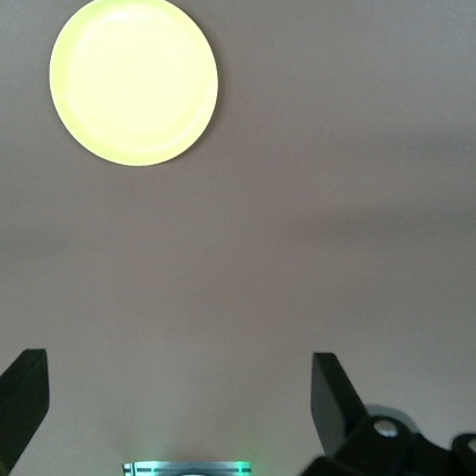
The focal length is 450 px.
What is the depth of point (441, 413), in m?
0.64
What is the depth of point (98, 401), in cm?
64.5
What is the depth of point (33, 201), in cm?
55.3
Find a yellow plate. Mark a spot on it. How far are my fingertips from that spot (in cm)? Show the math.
Where the fingertips would meet: at (184, 363), depth ≈ 16.4 cm
Yellow plate: at (135, 77), depth ≈ 50.2 cm
Forward = object depth − fingertip depth = 50.2 − 16.4 = 33.8 cm
Right of the fingertips ≈ -7.8 cm
Down from the fingertips ≈ -19.8 cm
Total distance = √(forward² + right² + down²) = √(33.8² + (-7.8)² + (-19.8)²) = 39.9 cm
